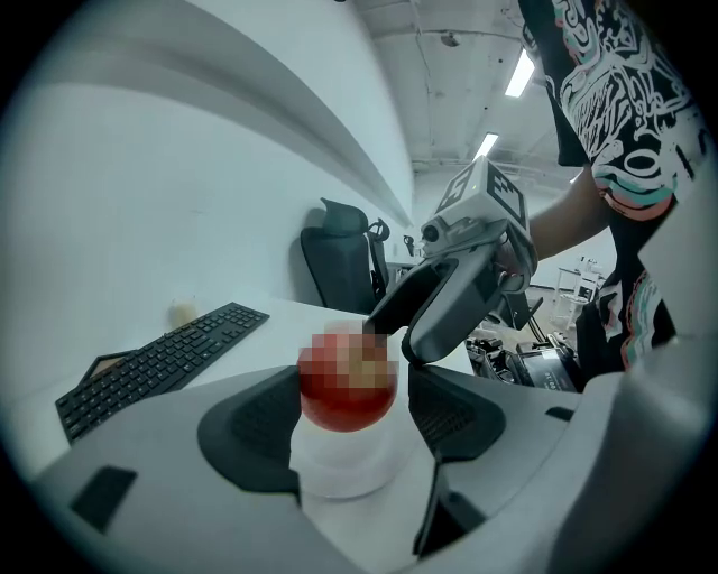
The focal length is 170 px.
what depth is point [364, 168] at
The camera is 42.2 in from point [364, 168].
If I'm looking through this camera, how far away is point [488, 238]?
Depth: 4.1 in.
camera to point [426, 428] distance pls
That's 2.6 in.
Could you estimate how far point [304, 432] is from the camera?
It's about 6.2 in away.
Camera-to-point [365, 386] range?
It's roughly 3.5 in from the lens.
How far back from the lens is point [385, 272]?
Depth: 51.9 in.
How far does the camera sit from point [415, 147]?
113.1 in from the camera.
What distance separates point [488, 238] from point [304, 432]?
approx 10.4 in
